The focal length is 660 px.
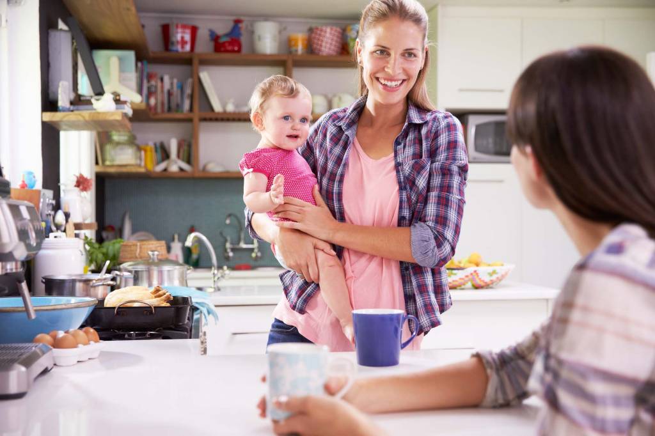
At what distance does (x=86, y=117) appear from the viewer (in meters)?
2.89

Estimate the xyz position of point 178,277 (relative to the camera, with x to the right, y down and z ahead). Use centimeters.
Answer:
(-63, 25, 281)

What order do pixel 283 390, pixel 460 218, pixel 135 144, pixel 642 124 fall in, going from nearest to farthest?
1. pixel 642 124
2. pixel 283 390
3. pixel 460 218
4. pixel 135 144

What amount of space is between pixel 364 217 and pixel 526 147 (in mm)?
915

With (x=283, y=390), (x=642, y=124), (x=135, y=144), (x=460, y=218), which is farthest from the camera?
(x=135, y=144)

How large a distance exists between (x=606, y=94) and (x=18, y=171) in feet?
9.17

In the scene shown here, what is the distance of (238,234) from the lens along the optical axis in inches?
185

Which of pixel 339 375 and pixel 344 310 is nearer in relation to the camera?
pixel 339 375

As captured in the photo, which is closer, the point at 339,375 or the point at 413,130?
the point at 339,375

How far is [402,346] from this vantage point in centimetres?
126

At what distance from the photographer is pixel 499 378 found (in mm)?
939

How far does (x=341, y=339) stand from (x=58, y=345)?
64 cm

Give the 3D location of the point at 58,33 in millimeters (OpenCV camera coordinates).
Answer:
(-1243, -853, 3053)

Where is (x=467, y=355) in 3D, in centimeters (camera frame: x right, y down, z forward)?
(27, 27, 128)

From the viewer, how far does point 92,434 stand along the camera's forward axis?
84 centimetres

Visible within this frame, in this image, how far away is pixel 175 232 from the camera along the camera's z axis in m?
4.65

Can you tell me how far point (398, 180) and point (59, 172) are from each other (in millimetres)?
2333

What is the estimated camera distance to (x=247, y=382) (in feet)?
3.56

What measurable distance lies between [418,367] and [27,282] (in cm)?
206

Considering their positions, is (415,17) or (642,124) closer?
(642,124)

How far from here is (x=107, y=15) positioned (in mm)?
3402

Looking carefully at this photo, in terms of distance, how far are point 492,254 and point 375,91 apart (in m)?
3.05

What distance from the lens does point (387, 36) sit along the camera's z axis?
5.04 ft
